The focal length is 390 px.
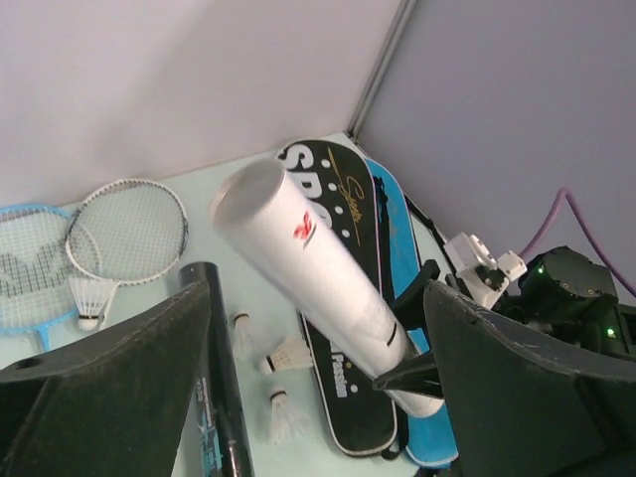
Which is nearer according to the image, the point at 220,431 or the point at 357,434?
the point at 220,431

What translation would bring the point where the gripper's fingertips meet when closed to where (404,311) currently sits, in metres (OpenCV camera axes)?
(0.097, 0.062, 0.292)

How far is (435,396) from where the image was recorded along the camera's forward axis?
408 millimetres

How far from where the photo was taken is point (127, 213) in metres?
0.72

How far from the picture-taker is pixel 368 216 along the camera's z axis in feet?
2.83

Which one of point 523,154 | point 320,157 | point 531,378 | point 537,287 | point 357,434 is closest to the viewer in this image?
point 531,378

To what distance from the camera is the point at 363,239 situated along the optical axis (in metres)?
0.82

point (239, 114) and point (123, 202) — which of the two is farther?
point (239, 114)

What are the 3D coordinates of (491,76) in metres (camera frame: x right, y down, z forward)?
(0.347, -0.338, 0.786)

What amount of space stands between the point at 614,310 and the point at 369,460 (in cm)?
39.9

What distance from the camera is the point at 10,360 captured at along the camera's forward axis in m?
0.53

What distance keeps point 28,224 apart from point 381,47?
0.82m

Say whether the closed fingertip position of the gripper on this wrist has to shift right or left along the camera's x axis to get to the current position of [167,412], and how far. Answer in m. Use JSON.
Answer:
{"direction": "left", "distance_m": 0.041}

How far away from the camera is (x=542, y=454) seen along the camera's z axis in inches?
2.89

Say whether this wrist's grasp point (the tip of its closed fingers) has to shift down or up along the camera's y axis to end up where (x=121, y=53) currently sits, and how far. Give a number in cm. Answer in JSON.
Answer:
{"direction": "up", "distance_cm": 29.4}

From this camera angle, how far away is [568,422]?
0.208 ft

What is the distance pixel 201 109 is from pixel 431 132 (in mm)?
536

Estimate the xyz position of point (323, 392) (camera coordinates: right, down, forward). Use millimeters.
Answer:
(3, 239, 614)

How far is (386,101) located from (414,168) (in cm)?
18.9

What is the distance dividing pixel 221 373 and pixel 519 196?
0.69 meters

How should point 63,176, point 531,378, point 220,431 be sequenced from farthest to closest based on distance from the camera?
point 63,176
point 220,431
point 531,378

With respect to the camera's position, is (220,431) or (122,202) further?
(122,202)

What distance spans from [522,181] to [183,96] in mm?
692

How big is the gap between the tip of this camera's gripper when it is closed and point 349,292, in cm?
17.4

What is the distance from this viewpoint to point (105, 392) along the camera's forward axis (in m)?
0.08

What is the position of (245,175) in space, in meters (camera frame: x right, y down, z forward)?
(-0.055, -0.048, 0.282)

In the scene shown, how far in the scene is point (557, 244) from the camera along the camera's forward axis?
31.62 inches
